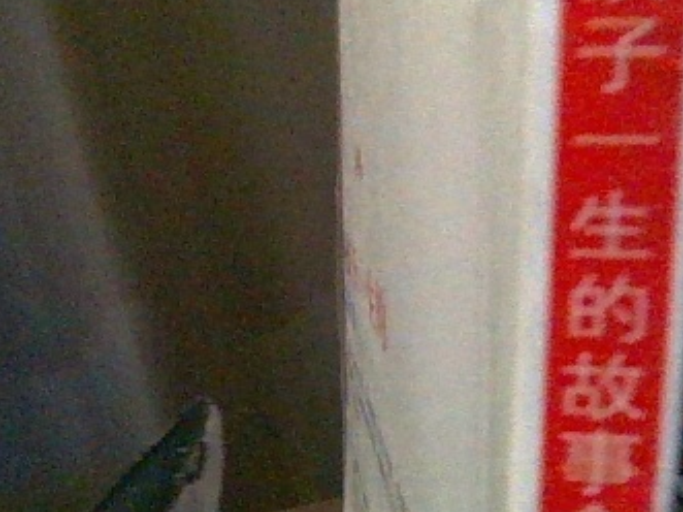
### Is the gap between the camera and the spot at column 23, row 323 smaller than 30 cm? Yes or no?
no

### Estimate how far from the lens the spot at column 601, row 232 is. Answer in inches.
2.6 in

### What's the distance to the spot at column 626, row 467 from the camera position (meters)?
0.066 m

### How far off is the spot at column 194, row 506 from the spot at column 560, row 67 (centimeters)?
5.9 cm

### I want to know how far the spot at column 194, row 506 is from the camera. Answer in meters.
0.089 m

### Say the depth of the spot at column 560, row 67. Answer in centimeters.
6.5 cm

